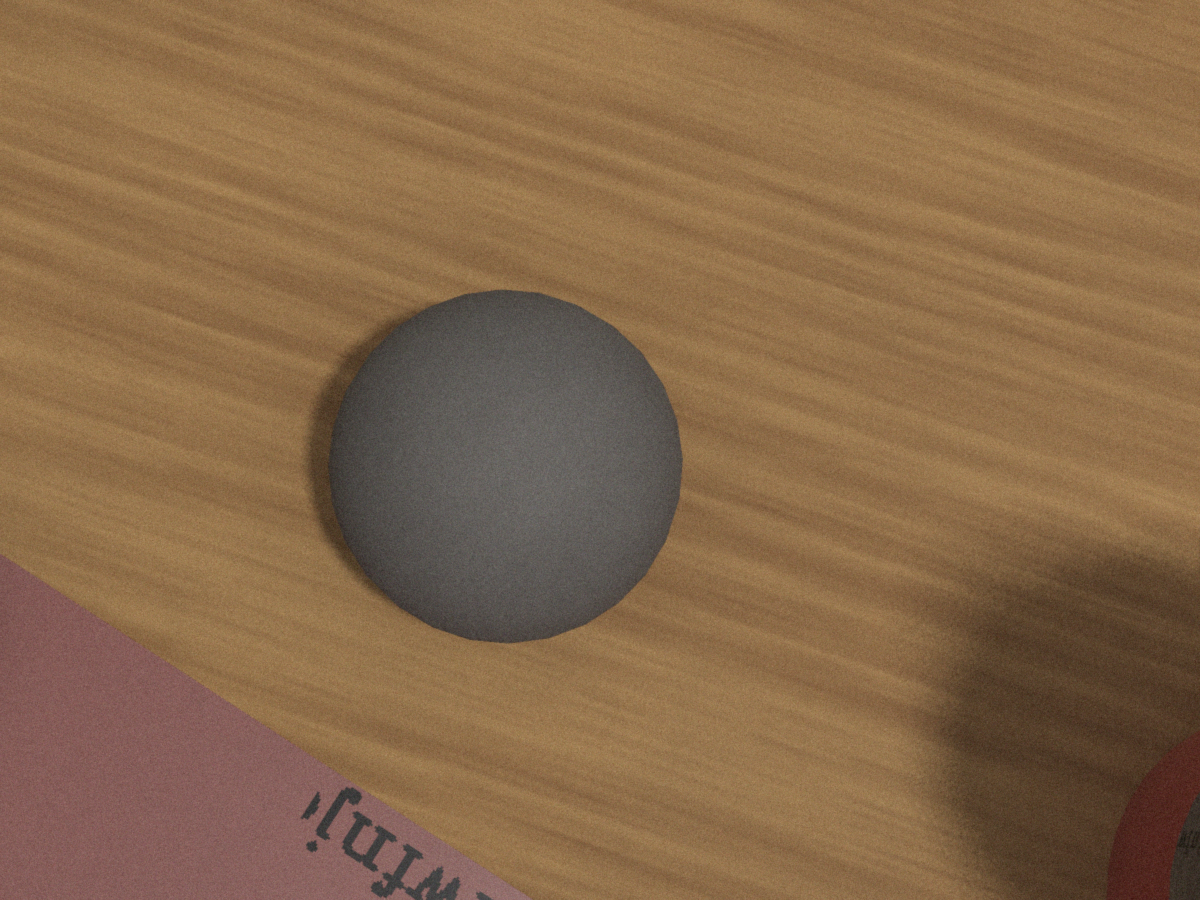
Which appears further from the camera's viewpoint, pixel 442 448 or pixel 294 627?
pixel 294 627

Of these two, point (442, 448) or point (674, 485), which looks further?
point (674, 485)

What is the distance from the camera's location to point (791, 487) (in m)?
0.38

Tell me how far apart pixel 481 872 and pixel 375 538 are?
0.08m

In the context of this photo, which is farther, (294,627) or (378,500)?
(294,627)

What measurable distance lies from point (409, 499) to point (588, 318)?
0.05 meters

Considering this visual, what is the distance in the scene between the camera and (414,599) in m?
0.33

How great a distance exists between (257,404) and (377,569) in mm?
69

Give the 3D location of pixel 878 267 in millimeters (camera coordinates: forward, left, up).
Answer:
(385, -59, 39)

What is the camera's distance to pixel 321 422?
0.38 meters

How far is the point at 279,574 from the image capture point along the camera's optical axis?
0.37 metres

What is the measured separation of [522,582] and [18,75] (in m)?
0.17

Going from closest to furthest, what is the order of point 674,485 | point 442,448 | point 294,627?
point 442,448
point 674,485
point 294,627

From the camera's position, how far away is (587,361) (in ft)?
1.05

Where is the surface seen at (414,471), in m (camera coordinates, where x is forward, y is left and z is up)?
(0.312, 0.032, -0.004)

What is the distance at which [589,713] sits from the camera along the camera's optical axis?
0.37 metres

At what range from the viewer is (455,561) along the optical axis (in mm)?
314

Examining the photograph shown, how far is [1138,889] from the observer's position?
1.116 ft

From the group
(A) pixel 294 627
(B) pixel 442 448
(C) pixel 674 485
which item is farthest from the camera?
(A) pixel 294 627

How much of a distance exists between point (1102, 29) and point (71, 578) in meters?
0.25

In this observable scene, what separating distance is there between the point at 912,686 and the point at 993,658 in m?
0.02

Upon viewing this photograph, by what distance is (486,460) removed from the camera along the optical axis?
0.31 meters

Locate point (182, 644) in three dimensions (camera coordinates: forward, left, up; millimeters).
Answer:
(369, 85, -40)
